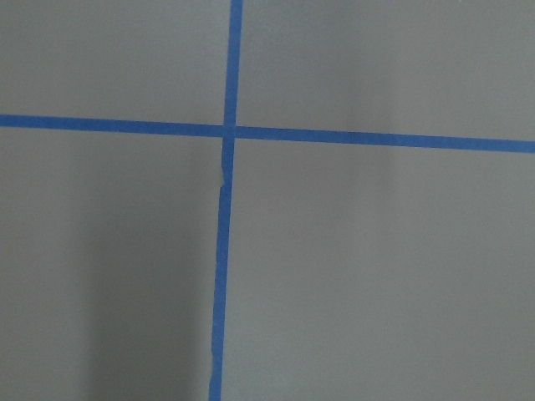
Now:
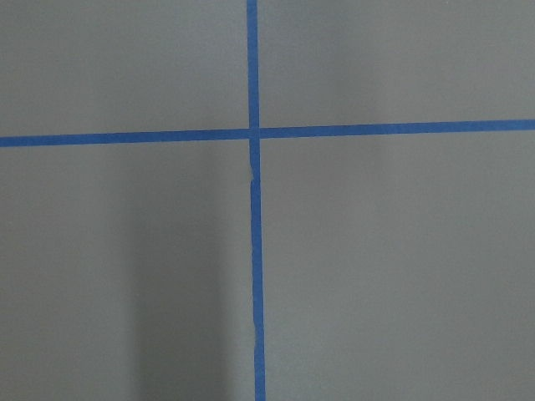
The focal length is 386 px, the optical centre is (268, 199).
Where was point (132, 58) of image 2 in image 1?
[92, 30]
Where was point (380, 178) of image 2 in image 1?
[369, 195]
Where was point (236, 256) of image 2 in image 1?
[197, 272]
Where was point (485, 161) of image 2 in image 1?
[487, 185]
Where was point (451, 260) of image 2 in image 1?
[441, 293]
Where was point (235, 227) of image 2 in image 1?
[198, 239]
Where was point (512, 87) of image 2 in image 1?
[524, 104]
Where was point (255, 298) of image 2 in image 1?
[215, 322]
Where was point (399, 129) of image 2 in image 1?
[395, 141]
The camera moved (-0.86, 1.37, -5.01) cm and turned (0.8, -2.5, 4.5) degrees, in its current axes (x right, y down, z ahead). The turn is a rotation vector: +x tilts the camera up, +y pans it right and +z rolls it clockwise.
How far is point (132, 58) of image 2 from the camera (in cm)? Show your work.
Match in image 1: (92, 30)
Lens distortion: small
With the camera's turn undone = (92, 30) rotated by (-0.8, 2.5, -4.5) degrees = (101, 53)
Shift in x = 101 - 132 = -31 px
Pixels from centre = 101 - 268 = -167 px
Depth = (focal length × move right - pixels from centre × move ahead) / shift = (386 × (-0.86) - (-167) × (-5.01)) / (-31) = (-331.96 - 836.67) / (-31) = -1168.63 / (-31) = 37.7 cm
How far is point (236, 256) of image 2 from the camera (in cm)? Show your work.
Match in image 1: (197, 272)
Lens distortion: small
With the camera's turn undone = (197, 272) rotated by (-0.8, 2.5, -4.5) degrees = (220, 282)
Shift in y = 282 - 256 = 26 px
Pixels from centre = 282 - 199 = 83 px
Depth = (focal length × move down - pixels from centre × move ahead) / shift = (386 × 1.37 - 83 × (-5.01)) / 26 = (528.82 - (-415.83)) / 26 = 944.65 / 26 = 36.3 cm
